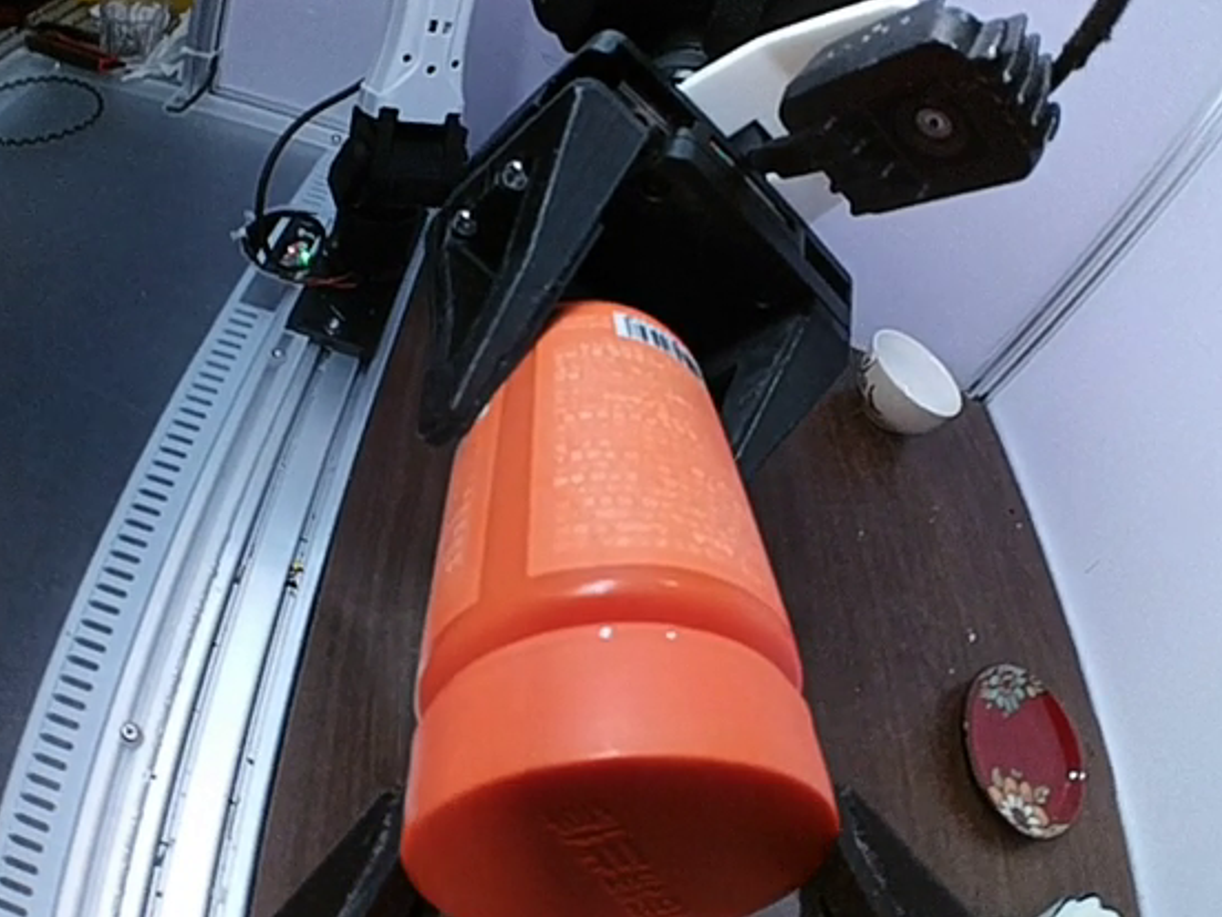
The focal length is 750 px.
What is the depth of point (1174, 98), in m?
0.627
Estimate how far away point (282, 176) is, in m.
0.613
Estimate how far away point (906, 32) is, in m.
0.116
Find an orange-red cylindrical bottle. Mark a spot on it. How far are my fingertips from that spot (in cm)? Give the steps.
Where the fingertips would meet: at (618, 826), depth ≈ 9.2 cm
Orange-red cylindrical bottle: at (618, 774), depth ≈ 6.4 cm
Forward = object depth - fingertip depth = 6.4 - 9.2 = -2.8 cm
Right of the fingertips ≈ 0.0 cm
Down from the fingertips ≈ -2.2 cm
Total distance = √(forward² + right² + down²) = √((-2.8)² + 0.0² + (-2.2)²) = 3.6 cm
